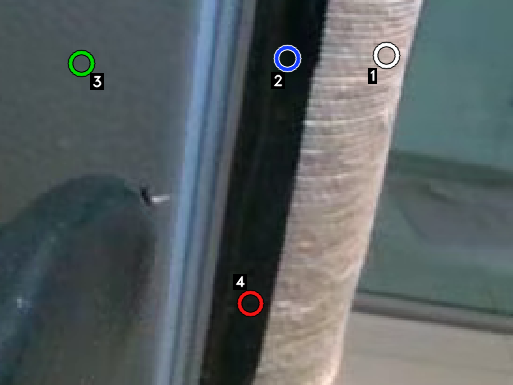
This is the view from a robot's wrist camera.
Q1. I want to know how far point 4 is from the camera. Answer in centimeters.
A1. approximately 15.0 centimetres

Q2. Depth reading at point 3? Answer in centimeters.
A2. approximately 11.1 centimetres

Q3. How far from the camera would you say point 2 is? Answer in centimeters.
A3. approximately 12.5 centimetres

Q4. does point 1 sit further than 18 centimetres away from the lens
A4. no

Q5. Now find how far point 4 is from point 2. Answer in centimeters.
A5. approximately 5.0 centimetres

